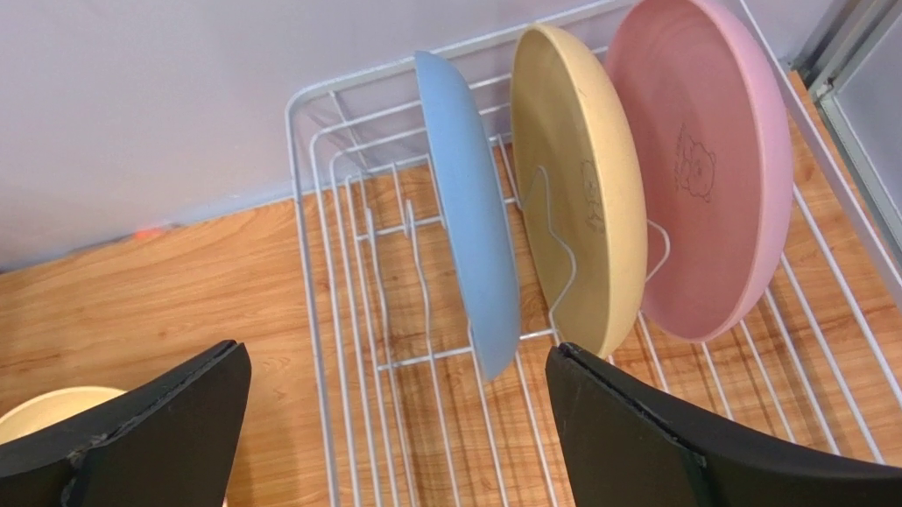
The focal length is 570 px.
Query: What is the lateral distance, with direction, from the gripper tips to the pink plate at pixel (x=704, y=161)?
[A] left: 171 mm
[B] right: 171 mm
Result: B
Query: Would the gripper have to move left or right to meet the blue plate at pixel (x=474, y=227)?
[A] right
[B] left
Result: A
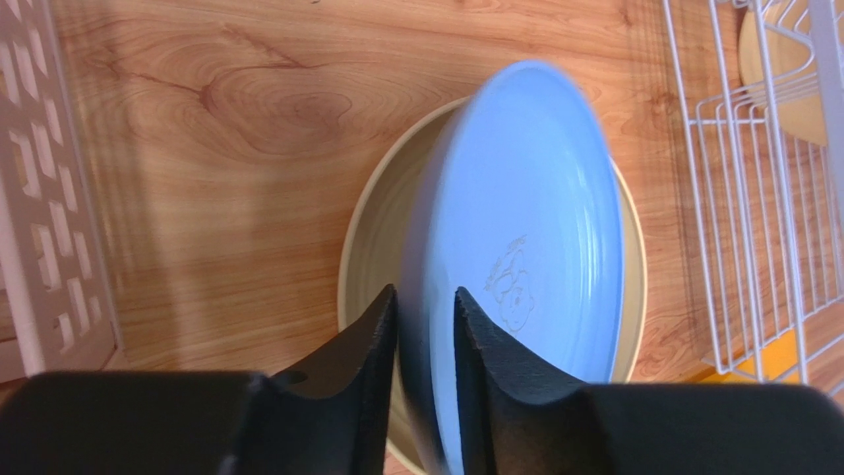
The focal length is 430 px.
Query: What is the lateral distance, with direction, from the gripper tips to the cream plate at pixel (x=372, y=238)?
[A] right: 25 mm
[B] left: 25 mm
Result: B
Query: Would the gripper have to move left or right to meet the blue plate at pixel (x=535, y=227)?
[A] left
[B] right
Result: B
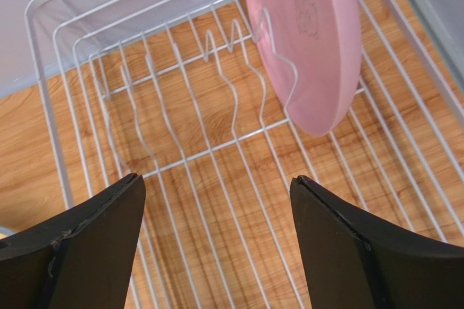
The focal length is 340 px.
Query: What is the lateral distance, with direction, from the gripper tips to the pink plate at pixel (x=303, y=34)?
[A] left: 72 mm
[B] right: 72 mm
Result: B
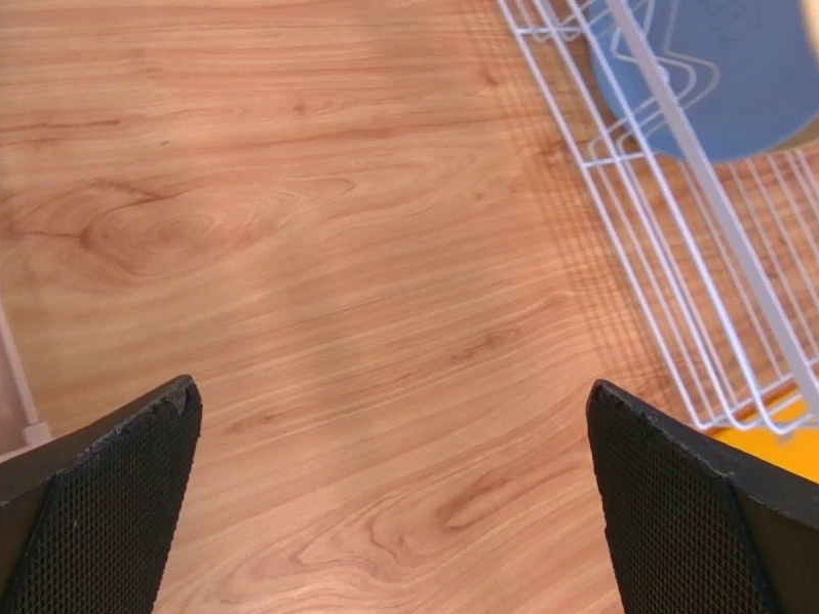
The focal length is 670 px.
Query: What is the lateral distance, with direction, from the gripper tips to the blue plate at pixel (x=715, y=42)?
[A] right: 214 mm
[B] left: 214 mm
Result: A
